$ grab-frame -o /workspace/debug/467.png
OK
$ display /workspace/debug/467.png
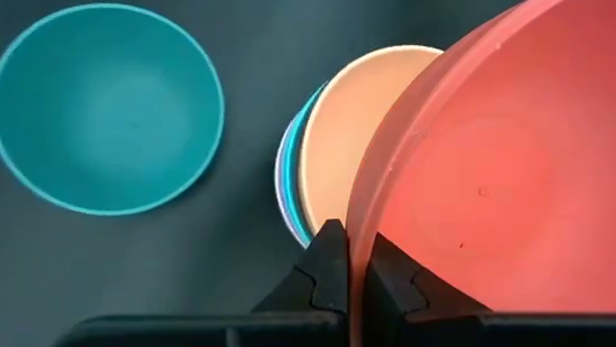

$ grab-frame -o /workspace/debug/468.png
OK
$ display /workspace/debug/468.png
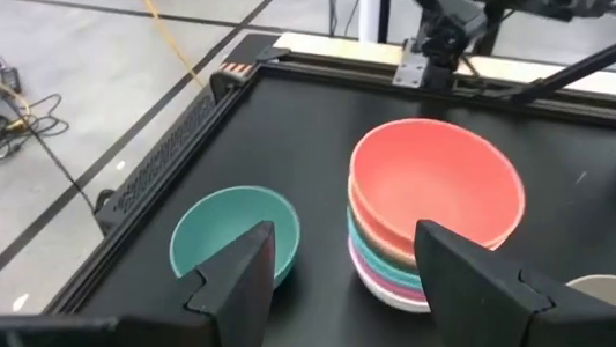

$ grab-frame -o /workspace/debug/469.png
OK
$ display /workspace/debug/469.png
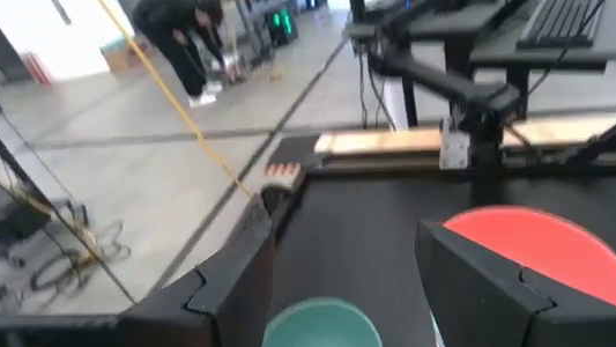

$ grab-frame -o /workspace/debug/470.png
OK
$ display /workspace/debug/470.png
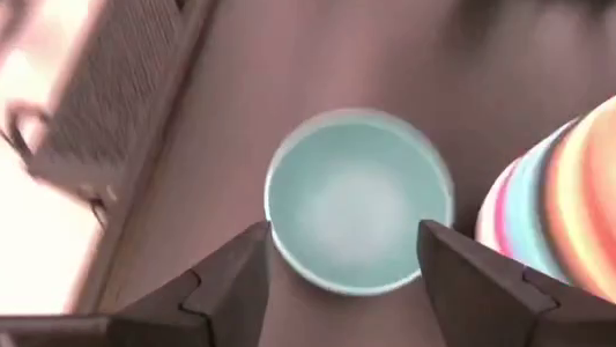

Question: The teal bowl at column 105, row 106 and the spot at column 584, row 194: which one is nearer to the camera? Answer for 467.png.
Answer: The spot at column 584, row 194, it seems.

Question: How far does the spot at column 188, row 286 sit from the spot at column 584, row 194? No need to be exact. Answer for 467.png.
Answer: About 30 centimeters, straight-line.

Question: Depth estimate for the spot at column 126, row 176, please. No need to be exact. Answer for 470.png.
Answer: It's 35 centimeters away.

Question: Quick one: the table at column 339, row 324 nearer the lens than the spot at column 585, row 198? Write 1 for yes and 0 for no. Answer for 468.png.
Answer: 1

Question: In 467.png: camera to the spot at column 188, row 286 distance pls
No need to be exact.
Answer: About 33 centimeters from the camera.

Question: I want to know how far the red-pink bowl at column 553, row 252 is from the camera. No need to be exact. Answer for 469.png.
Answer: Roughly 33 centimeters from the viewpoint.

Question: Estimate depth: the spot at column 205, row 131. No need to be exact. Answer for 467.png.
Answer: Around 30 centimeters.

